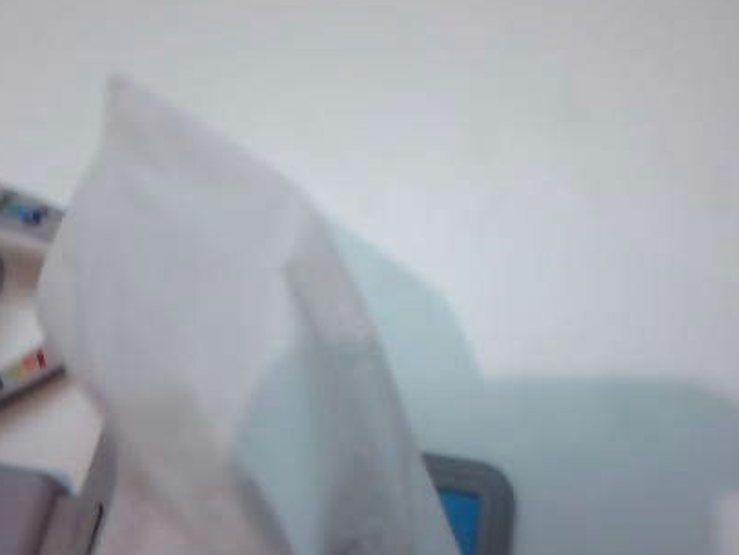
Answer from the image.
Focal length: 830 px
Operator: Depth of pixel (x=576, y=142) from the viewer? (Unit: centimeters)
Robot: 26.3
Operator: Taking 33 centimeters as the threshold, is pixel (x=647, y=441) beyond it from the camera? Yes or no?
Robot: No.
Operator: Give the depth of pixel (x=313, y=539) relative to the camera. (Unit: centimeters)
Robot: 9.9
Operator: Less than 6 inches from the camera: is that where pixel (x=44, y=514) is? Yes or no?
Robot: No.
